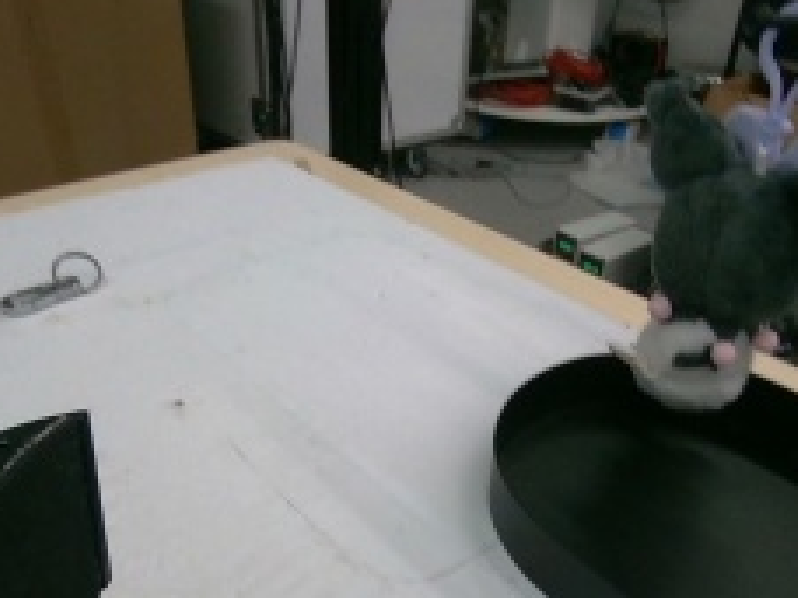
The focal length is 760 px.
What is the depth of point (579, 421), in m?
0.37
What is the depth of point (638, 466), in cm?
34.6
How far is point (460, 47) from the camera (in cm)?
254.2
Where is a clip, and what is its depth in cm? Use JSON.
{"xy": [64, 288], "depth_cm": 47.1}
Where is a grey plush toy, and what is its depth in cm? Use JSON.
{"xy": [764, 211], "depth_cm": 27.2}
